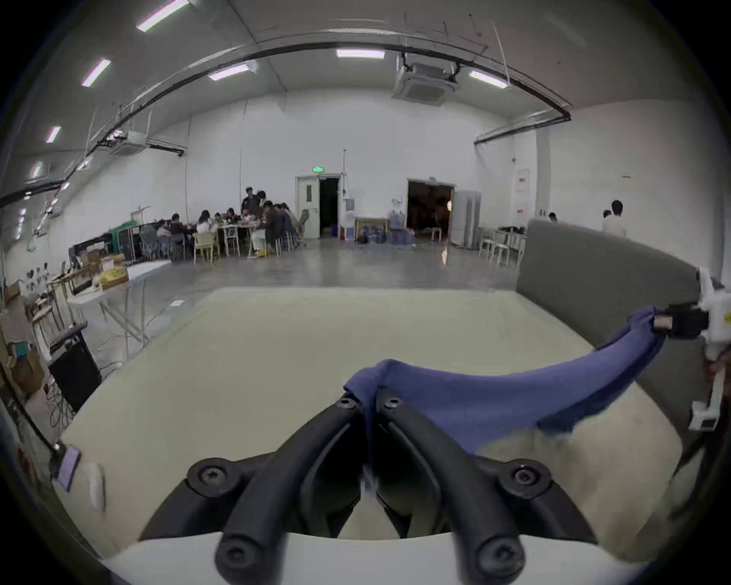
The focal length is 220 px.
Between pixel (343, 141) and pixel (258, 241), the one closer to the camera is pixel (258, 241).
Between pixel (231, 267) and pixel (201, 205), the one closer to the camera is pixel (231, 267).
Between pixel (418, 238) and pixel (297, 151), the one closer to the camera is pixel (297, 151).
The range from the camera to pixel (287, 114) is 5.1 metres.
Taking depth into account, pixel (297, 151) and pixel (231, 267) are 4.5 metres apart.
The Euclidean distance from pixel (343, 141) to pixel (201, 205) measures 5.4 metres.
